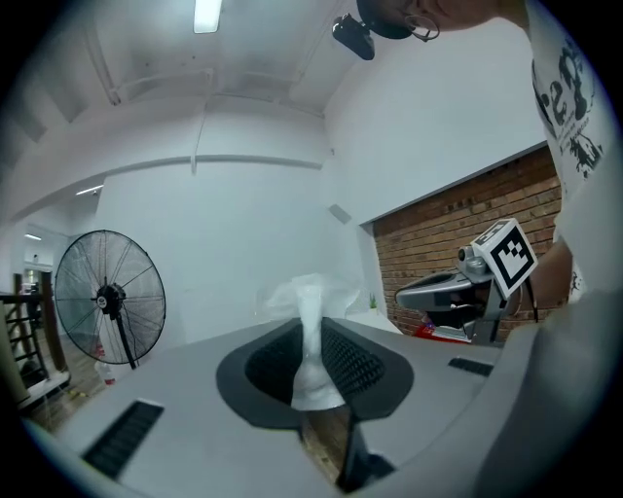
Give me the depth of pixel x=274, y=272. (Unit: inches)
Approximately 50.4in.
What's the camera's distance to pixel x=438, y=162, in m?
Maybe 0.754m.
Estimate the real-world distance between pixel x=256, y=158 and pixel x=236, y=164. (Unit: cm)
Somewhere around 23.3cm.
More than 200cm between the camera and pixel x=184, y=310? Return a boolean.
false
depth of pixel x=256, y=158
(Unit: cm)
Pixel x=256, y=158 sits about 140.1cm away.
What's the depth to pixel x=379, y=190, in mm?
Roughly 1272mm.
